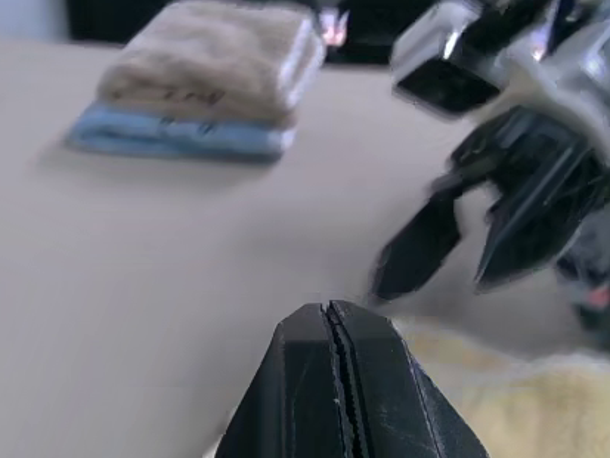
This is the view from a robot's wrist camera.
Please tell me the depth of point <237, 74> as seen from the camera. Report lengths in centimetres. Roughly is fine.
The camera is 43 centimetres from point <237, 74>.

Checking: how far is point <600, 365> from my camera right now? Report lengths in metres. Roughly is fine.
About 0.20 metres.

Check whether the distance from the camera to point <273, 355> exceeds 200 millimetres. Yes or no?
No.

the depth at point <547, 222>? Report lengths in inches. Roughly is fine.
About 10 inches from the camera.

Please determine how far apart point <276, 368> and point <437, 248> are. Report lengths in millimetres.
About 225 millimetres.

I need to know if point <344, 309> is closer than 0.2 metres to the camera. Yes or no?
Yes.

